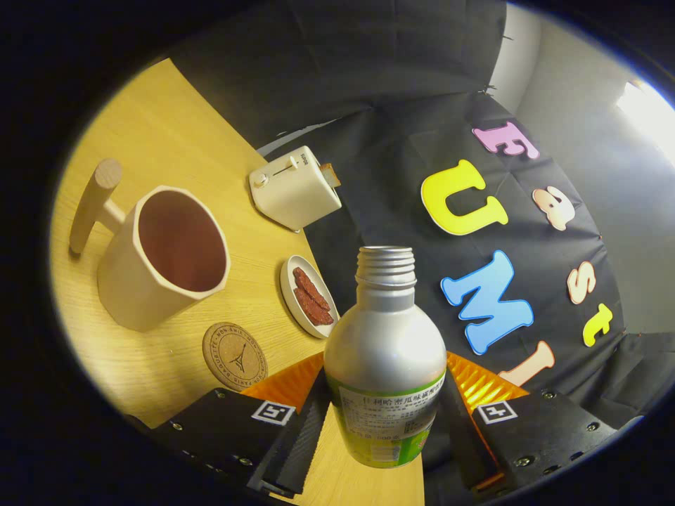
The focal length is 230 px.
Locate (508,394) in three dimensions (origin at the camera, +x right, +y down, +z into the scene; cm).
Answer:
(7.0, 7.2, 6.1)

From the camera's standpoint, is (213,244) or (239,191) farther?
(239,191)

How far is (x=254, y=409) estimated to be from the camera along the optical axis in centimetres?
6.5

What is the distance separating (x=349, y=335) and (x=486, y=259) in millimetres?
748

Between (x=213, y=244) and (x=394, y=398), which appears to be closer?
(x=394, y=398)

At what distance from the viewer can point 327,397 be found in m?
0.10

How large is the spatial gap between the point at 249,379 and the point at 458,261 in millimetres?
702

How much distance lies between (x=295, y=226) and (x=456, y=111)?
1.04 metres

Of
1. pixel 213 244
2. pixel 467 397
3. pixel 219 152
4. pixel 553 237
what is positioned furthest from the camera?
pixel 553 237

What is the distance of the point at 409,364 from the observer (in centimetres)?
8.1

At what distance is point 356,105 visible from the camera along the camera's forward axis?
2.855ft

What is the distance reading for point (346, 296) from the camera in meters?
0.72

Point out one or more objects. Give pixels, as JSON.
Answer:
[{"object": "wooden table", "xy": [164, 133]}, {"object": "wooden handle", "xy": [93, 204]}]

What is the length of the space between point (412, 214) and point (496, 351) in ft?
2.07

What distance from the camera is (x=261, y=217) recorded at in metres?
0.49

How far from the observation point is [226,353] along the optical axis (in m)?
0.19

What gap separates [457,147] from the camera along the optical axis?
0.78 metres

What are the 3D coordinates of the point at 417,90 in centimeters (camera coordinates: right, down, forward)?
(33.1, -95.8, 83.0)
